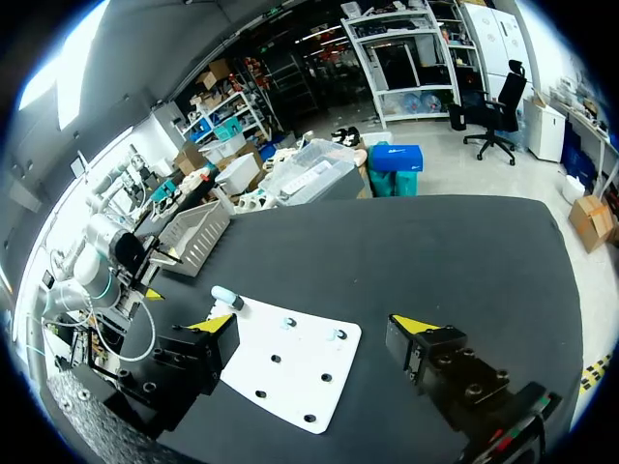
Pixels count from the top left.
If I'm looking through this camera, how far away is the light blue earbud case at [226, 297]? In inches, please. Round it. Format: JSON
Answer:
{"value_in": 13}
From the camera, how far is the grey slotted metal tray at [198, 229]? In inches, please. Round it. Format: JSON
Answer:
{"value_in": 20}
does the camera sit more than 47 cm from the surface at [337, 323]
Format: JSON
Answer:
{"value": false}
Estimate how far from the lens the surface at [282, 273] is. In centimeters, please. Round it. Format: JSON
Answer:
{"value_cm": 38}
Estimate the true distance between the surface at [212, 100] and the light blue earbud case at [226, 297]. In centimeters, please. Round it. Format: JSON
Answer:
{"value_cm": 417}
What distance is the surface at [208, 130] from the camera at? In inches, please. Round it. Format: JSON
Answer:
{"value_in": 137}
